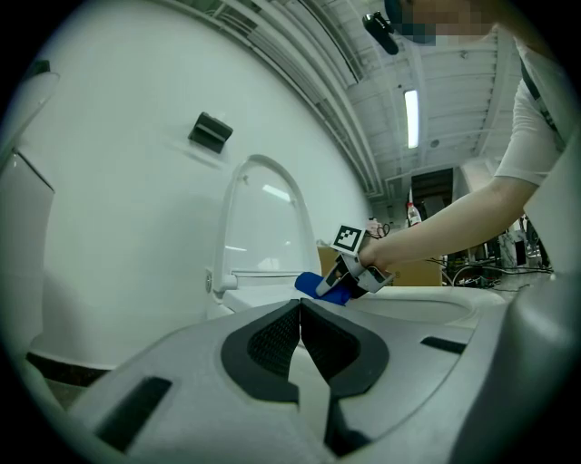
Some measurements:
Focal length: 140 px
Is the camera more than 44 mm away from the surface at <223, 322>? Answer yes or no.
=> Yes
Who's closer to the camera, the small dark fitting near <211, 132> or the blue cloth near <311, 284>?
=> The blue cloth
Checking: how far is the surface at <254, 168> from my camera right now?
=> 509 mm
distance from camera to the surface at <408, 153>?
=> 2173 mm
Work out how far the surface at <276, 269> is from the camera's viewpoint.
=> 445 mm
